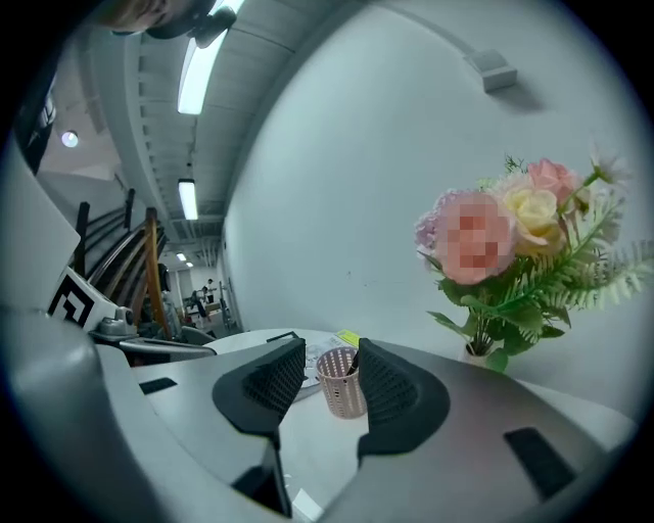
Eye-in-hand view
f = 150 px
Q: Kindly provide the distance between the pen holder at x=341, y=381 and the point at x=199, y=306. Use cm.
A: Approx. 511.2 centimetres
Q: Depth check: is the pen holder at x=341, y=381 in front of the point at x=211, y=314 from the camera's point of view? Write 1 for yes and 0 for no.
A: 1
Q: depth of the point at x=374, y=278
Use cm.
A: Approx. 41.3 centimetres
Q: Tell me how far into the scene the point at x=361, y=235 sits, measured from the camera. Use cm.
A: Approx. 42.8 centimetres
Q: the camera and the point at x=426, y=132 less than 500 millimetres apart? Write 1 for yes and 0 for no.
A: 1
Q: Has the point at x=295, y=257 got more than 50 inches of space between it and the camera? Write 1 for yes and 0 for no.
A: 0
